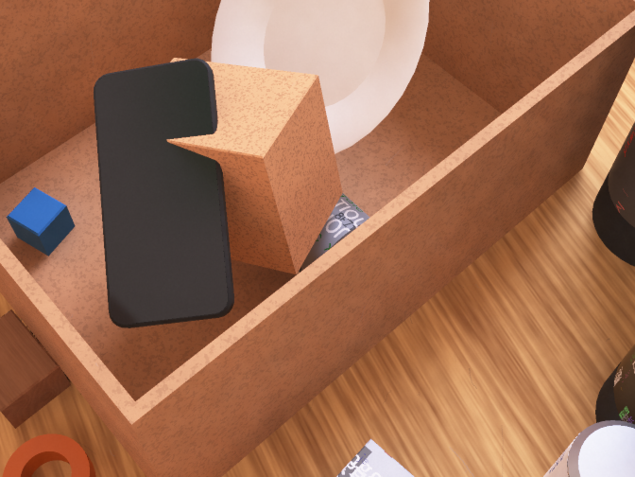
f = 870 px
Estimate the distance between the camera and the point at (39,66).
Maybe 61.6 centimetres.
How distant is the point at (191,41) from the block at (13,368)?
31.1 centimetres or so.
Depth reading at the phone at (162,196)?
Approximately 48.3 centimetres.
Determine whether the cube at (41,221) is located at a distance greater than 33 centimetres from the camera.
Yep
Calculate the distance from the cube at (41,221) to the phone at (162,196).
Just about 17.2 centimetres.
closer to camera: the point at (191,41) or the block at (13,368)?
The block at (13,368) is nearer.
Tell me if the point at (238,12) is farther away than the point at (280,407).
Yep
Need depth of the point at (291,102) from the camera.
About 49.0 centimetres.
